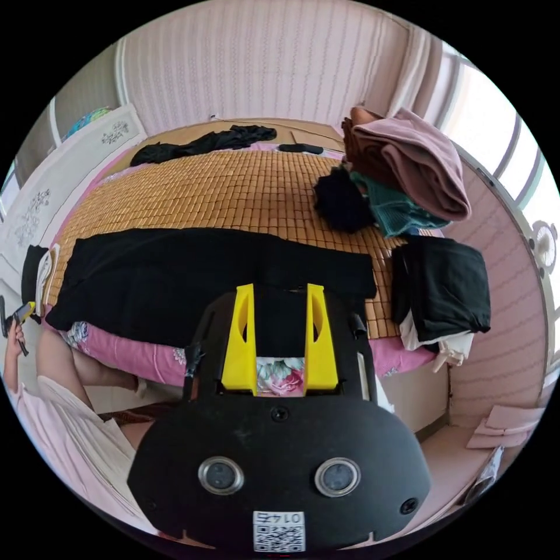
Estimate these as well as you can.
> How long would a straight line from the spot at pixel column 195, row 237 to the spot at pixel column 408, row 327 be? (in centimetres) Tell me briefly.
Estimated: 58.2 cm.
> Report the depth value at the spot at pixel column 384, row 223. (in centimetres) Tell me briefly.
About 36.4 cm.
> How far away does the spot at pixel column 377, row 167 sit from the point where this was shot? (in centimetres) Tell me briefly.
Estimated at 26.0 cm.
